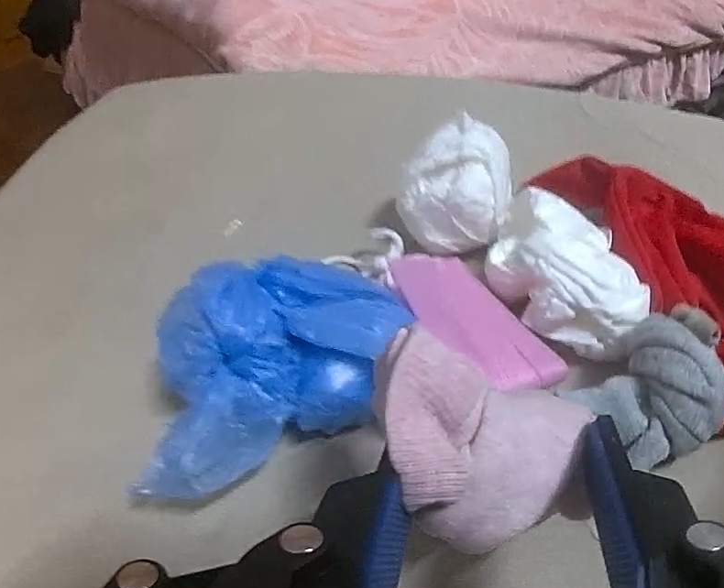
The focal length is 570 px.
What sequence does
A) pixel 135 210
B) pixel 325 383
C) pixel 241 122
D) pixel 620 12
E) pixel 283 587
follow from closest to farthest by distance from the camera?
pixel 283 587 → pixel 325 383 → pixel 135 210 → pixel 241 122 → pixel 620 12

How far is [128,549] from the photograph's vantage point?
0.160m

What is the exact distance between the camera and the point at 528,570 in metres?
0.149

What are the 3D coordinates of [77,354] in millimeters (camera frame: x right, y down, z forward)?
(-126, 26, 223)

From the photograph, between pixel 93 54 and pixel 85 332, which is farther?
pixel 93 54

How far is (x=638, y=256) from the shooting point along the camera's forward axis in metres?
0.221

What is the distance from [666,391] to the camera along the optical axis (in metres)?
0.156

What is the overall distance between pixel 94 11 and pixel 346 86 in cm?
110.6

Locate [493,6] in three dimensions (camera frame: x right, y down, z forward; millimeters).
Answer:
(149, -364, 632)

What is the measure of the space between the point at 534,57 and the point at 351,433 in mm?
612

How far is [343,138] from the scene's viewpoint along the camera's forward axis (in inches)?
13.62

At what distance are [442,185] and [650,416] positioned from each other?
0.128 m

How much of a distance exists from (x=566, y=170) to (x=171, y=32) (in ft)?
2.136

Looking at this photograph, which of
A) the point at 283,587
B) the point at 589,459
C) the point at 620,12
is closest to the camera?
the point at 283,587

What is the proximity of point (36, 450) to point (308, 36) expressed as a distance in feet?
1.533

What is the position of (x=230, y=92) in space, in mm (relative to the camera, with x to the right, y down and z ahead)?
(-109, -154, 414)

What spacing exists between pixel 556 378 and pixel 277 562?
0.416 ft

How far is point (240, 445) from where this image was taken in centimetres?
16.5

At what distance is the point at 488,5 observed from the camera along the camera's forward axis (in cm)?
63.0

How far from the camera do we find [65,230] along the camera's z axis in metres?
0.292

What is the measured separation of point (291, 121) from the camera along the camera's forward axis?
36.8 cm

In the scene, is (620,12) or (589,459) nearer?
(589,459)

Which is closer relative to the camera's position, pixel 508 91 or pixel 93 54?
pixel 508 91
